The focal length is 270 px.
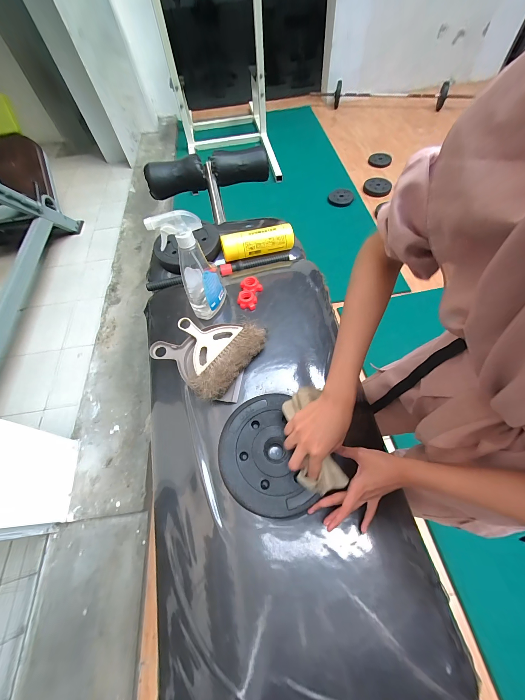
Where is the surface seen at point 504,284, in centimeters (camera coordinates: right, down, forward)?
(16.7, -4.5, 18.6)

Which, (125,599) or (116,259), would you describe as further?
(116,259)

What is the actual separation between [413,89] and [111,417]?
2.944 meters

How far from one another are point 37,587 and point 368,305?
134.2cm

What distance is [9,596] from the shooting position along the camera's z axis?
3.712ft

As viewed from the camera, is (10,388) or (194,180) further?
(10,388)

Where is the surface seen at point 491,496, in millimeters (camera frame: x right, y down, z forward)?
(267, 170, 314)

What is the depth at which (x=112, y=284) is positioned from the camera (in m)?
1.558

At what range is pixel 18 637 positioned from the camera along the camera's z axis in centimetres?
81.5

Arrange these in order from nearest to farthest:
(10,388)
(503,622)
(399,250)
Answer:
1. (399,250)
2. (503,622)
3. (10,388)

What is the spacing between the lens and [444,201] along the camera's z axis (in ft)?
0.726

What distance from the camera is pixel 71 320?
170.4 centimetres

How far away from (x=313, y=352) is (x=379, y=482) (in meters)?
0.256

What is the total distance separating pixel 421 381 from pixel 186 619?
20.87 inches

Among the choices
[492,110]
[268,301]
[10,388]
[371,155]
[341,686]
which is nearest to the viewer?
[492,110]

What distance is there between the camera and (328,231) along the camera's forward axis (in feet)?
5.982

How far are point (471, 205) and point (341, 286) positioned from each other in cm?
191.0

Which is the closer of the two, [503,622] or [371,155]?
[503,622]

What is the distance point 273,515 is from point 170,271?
0.630 m

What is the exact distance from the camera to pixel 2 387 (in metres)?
1.612

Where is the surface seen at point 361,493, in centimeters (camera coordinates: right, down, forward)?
(14.4, 20.9, 39.3)

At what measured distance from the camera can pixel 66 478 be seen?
101.7cm

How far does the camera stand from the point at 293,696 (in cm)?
35.5
